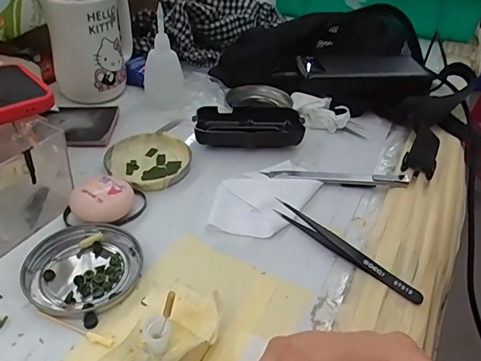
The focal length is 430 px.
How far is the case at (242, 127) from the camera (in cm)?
44.3
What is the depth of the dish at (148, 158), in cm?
40.7
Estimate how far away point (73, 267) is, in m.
0.300
